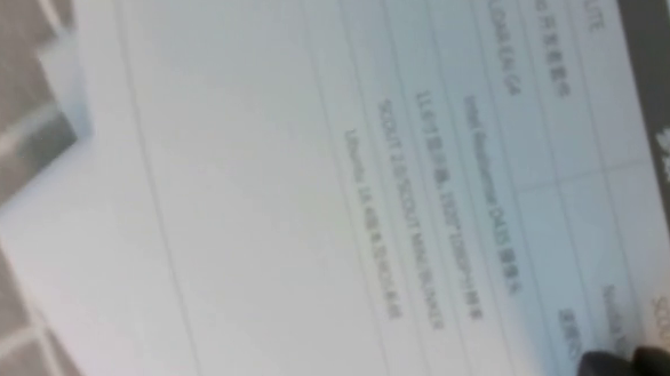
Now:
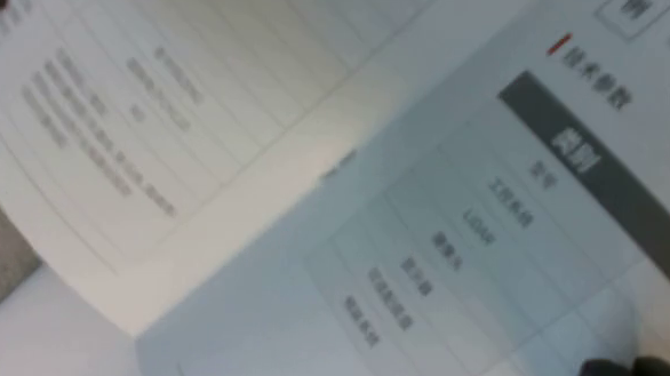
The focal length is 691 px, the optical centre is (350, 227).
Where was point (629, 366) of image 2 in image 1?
on the gripper
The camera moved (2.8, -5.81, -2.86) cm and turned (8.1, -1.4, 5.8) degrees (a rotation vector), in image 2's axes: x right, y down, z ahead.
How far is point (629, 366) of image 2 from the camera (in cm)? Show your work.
In image 1: it moves with the camera, so can't triangulate
Estimated depth ≈ 12.2 cm
